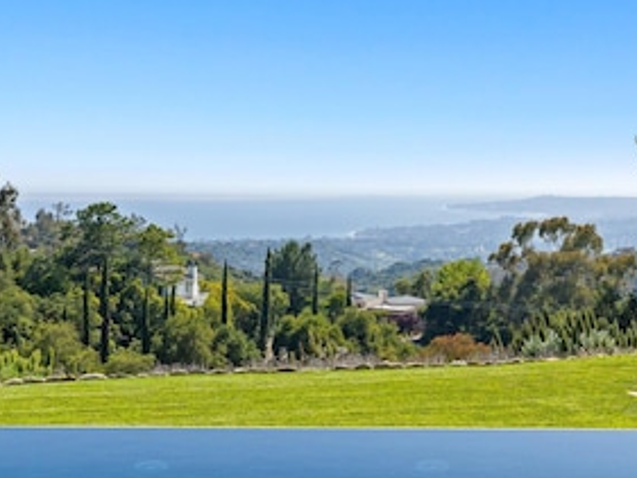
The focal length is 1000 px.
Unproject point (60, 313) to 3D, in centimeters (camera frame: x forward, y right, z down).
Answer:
(3512, -920, 266)

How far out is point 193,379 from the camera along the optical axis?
1232 centimetres

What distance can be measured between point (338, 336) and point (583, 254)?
46.6 ft

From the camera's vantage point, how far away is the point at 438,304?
159ft

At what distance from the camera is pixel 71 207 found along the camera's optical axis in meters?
50.2

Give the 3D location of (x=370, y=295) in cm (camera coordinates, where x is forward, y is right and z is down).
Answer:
(7797, 398, 442)

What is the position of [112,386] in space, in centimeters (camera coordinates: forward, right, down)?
(1168, -244, 174)

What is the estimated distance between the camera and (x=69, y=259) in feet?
138

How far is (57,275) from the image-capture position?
40337 millimetres

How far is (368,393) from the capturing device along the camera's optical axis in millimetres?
10506

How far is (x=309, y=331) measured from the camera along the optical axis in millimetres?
36320

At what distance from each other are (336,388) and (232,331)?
76.9ft

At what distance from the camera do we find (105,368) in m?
27.9

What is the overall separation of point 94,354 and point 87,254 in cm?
1269

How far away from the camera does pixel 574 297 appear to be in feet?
143

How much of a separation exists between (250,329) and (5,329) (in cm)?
1095
